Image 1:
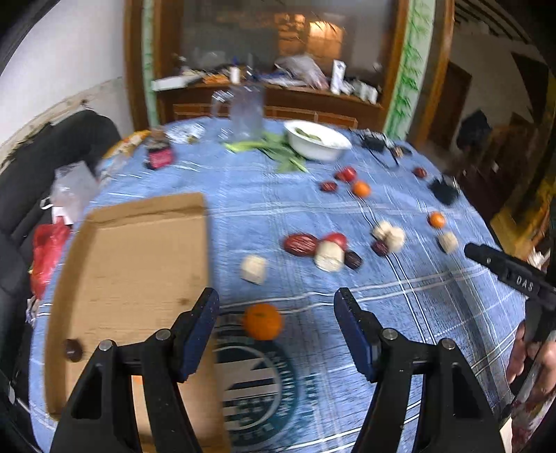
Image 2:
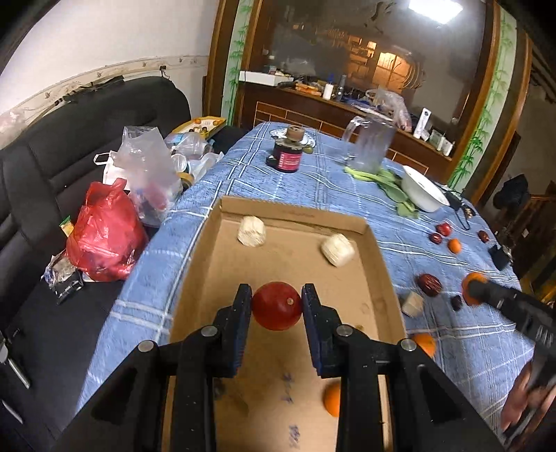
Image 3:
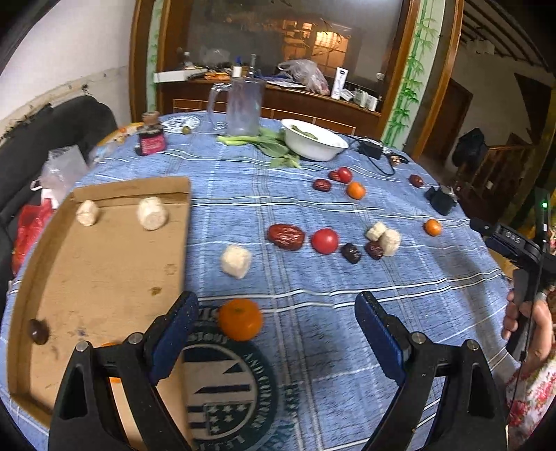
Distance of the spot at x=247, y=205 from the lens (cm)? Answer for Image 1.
About 32.0 cm.
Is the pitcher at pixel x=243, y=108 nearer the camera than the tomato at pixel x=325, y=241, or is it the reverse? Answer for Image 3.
The tomato.
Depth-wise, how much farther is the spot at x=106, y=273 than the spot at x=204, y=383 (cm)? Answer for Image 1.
About 6.0 cm.
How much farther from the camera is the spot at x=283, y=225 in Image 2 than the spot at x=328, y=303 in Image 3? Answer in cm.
8.0 cm.
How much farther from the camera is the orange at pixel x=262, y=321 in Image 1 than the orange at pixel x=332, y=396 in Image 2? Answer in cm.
4.4 cm.
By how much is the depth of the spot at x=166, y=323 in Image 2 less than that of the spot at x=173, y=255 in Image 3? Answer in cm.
5.0 cm.
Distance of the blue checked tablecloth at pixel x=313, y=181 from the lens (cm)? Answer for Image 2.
About 37.3 cm.
